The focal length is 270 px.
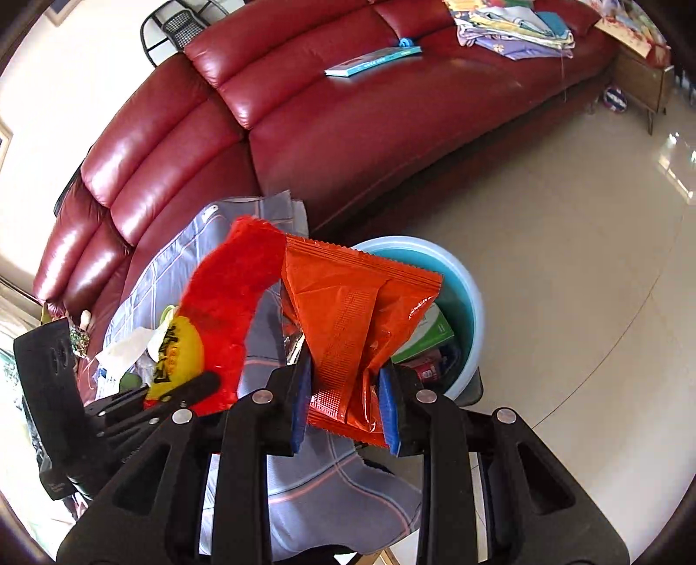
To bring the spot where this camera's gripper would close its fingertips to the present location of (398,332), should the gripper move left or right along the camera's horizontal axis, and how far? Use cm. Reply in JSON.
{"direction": "right", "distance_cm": 2.1}

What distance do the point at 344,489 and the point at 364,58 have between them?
1083mm

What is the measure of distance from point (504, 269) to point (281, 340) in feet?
2.05

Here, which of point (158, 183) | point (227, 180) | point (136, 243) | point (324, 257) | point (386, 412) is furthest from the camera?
point (136, 243)

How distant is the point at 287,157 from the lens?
568 millimetres

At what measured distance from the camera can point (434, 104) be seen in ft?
1.56

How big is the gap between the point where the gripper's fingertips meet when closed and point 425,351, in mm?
322

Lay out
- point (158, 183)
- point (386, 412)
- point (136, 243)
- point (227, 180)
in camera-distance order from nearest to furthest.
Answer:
point (386, 412) < point (227, 180) < point (158, 183) < point (136, 243)

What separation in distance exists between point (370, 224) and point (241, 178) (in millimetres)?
377

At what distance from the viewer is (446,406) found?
72mm

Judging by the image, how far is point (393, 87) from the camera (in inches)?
21.04

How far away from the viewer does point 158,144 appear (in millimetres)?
760

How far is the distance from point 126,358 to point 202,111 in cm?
88.3

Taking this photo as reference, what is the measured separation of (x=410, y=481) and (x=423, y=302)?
669 millimetres

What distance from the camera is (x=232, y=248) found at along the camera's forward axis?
162mm

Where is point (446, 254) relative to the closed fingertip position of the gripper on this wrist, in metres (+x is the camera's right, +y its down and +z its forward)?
(0.118, -0.066, 0.167)

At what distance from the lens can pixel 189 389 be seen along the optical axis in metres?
0.15

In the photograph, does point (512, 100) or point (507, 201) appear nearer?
point (512, 100)

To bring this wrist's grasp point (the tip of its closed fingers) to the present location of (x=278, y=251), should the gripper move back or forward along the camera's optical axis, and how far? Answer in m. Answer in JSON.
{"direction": "forward", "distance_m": 0.048}

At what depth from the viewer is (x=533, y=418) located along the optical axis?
1.539 feet

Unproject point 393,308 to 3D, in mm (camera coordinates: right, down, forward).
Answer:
(20, 12, 108)

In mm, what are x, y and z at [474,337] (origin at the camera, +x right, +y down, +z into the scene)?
(135, 59, 249)

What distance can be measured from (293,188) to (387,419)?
0.51m

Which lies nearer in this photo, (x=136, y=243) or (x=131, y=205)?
(x=131, y=205)

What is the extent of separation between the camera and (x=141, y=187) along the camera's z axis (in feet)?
2.63

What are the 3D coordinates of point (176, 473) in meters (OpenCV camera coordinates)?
(-0.042, 0.048, 0.044)
